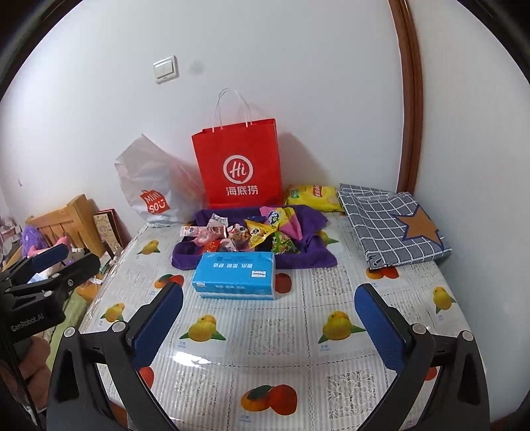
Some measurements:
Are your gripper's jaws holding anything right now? No, they're open and empty.
If I'm looking through this camera, how far away is the yellow chip bag near (313, 197), in cm? Roughly is fine. The yellow chip bag near (313, 197) sits about 60 cm away.
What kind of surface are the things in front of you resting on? They are on a table with a white, fruit-patterned covering.
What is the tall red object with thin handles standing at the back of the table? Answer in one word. Bag
Compare the depth of the red paper bag near (238, 162) and the blue tissue pack near (235, 274); which is closer to the camera? Going with the blue tissue pack.
The blue tissue pack near (235, 274) width, in cm? Roughly is fine. Something like 9 cm.
